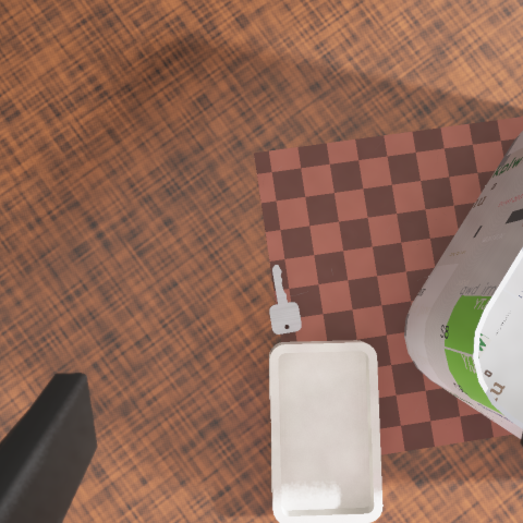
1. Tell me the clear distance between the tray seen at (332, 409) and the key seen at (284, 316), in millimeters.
About 7 millimeters.
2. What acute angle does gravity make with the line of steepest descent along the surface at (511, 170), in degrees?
About 0°.
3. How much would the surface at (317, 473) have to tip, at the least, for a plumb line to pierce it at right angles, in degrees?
About 0°.
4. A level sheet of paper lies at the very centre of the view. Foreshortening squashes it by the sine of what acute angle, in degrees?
About 86°.
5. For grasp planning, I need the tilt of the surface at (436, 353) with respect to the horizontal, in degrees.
About 90°.
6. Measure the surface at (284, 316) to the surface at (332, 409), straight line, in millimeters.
About 86 millimeters.
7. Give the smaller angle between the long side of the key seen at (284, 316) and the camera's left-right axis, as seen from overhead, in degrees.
About 81°.
